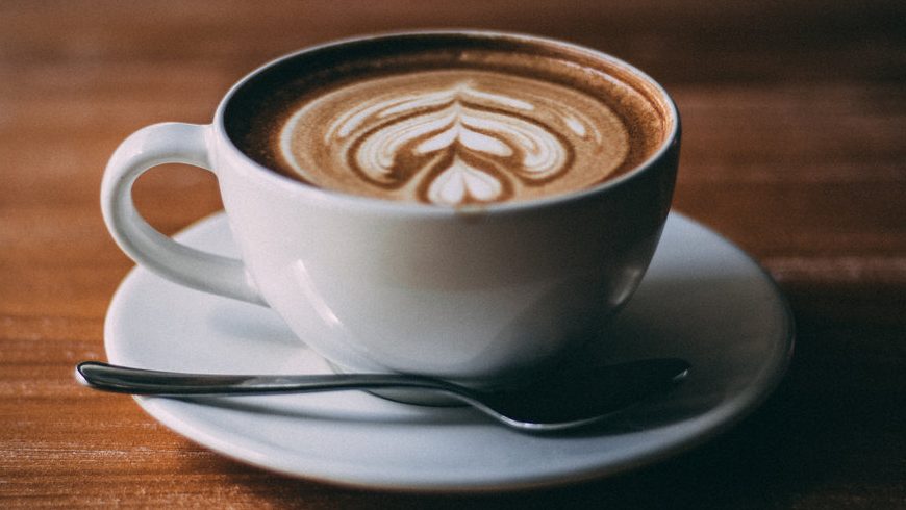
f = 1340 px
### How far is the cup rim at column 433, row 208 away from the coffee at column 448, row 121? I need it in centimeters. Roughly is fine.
about 7 cm

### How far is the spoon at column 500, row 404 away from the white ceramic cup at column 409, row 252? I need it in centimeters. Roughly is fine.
about 4 cm

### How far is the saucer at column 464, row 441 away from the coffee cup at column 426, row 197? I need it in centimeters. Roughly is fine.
about 5 cm

